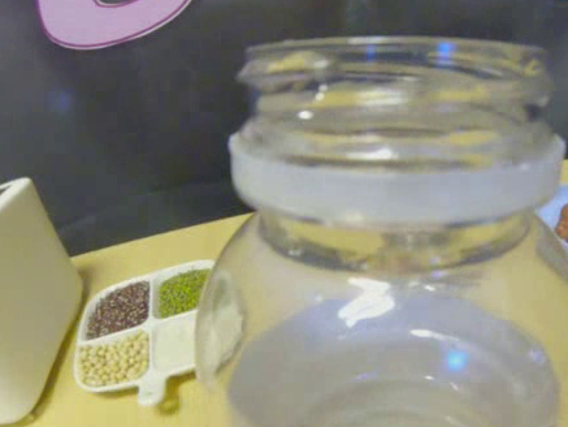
> I want to know how far the spot at pixel (x=202, y=162) is from the camera. (Unit: metres)
roughly 0.650m
> I want to know how far the spot at pixel (x=511, y=25) is from the camera. (Unit: metres)
roughly 0.591m
> I want to know how far the spot at pixel (x=464, y=9) is from the camera. (Unit: metres)
roughly 0.577m
